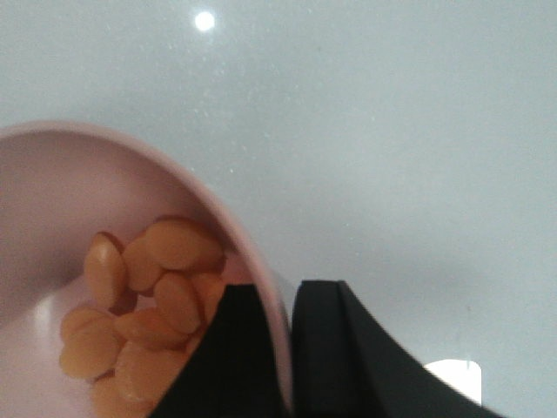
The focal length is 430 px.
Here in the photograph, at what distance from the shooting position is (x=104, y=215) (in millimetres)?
142

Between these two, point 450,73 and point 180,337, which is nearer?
point 180,337

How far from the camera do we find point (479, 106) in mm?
162

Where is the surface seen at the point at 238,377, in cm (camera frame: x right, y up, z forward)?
(-0.7, -3.2, 7.8)

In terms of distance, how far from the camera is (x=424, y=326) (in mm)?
157

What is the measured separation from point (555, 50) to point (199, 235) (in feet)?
0.48

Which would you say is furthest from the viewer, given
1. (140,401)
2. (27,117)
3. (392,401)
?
(27,117)

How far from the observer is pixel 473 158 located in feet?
0.53

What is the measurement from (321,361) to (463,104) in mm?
120

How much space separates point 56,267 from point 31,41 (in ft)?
0.34

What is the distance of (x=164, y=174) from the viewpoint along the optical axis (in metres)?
0.13

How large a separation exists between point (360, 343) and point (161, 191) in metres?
0.08

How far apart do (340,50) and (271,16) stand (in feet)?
0.10

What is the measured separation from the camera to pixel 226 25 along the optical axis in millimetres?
177

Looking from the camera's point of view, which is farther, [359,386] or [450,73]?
[450,73]

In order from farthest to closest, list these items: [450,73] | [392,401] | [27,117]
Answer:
[27,117], [450,73], [392,401]

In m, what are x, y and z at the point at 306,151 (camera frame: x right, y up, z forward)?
(0.012, 0.019, 0.168)

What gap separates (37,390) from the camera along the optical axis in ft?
0.47

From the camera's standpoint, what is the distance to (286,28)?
6.85 inches

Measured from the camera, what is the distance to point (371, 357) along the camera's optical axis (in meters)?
0.08

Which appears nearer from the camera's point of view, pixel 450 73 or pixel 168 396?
pixel 168 396

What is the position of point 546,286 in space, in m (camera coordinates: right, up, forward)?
(0.096, -0.031, 0.153)

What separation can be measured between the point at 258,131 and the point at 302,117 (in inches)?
0.71
